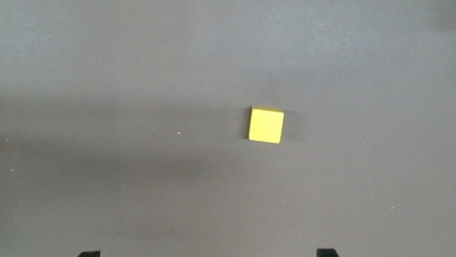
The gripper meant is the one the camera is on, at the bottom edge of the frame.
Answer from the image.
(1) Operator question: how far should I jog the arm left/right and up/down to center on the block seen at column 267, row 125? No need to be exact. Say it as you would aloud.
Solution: sixty-eight millimetres to the right, nine millimetres up
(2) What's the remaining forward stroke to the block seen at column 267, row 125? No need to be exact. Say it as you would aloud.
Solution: four hundred fourteen millimetres
